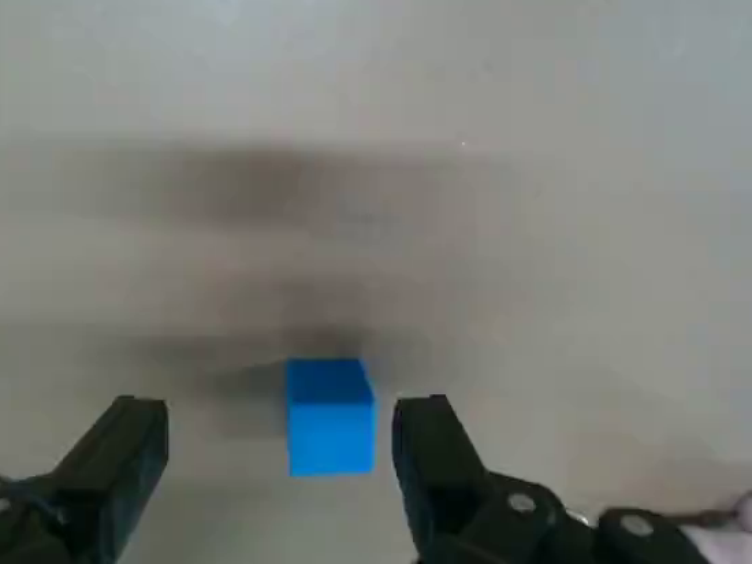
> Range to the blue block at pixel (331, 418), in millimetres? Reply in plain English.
In camera coordinates, the blue block at pixel (331, 418) has a depth of 208 mm.
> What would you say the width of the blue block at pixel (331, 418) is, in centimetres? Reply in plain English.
In reality, the blue block at pixel (331, 418) is 3.6 cm wide.
